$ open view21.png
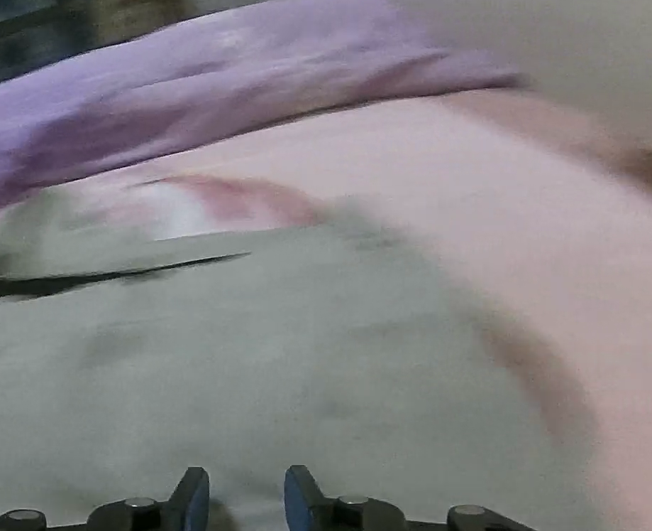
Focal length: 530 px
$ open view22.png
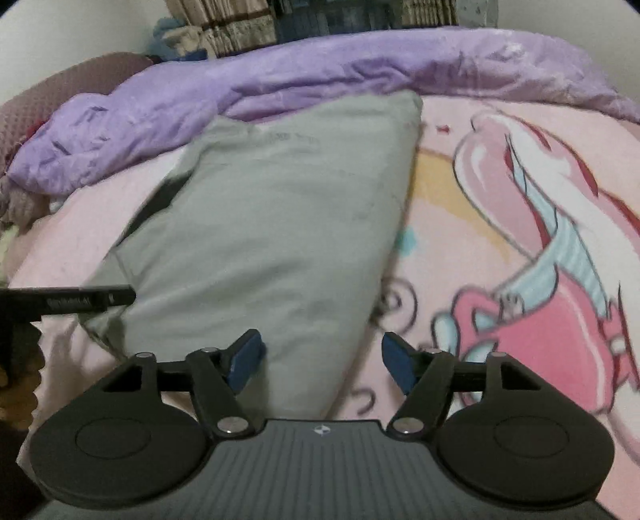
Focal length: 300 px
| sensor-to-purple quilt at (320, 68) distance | 49.5 cm |
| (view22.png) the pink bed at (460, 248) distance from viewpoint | 22.1 cm |
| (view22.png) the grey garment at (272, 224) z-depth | 19.4 cm |
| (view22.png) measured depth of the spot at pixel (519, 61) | 45.4 cm |
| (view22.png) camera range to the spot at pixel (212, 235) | 19.8 cm |
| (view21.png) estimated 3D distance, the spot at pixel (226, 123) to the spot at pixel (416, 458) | 46.8 cm |
